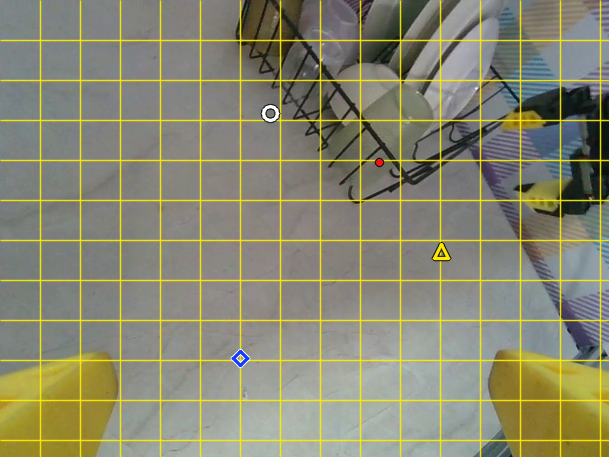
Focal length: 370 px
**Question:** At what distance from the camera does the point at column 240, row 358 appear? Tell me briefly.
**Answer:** 0.332 meters.

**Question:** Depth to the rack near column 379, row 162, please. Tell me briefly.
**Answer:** Around 0.443 meters.

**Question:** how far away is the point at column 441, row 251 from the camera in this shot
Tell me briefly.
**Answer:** Roughly 0.550 meters from the viewpoint.

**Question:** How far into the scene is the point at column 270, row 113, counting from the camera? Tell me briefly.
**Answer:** About 0.486 meters.

